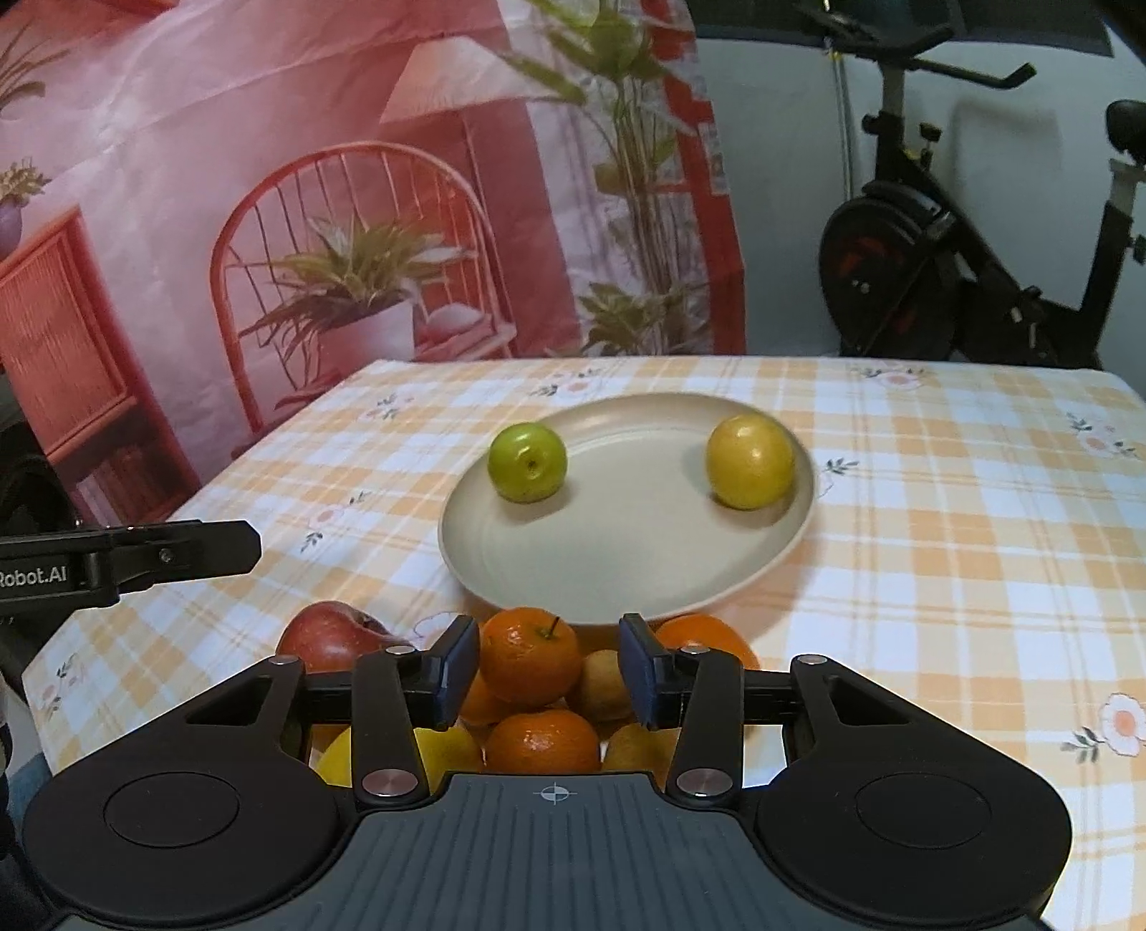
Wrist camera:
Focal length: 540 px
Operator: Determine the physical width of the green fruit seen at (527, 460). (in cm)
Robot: 4.4 centimetres
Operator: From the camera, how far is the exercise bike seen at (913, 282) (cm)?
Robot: 93.5 centimetres
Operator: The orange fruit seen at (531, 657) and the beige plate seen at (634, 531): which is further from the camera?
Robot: the beige plate
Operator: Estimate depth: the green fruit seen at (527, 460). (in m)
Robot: 0.291 metres
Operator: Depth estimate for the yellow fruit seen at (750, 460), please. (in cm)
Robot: 24.2 centimetres
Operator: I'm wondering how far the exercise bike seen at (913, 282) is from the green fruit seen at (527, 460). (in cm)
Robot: 116.4 centimetres
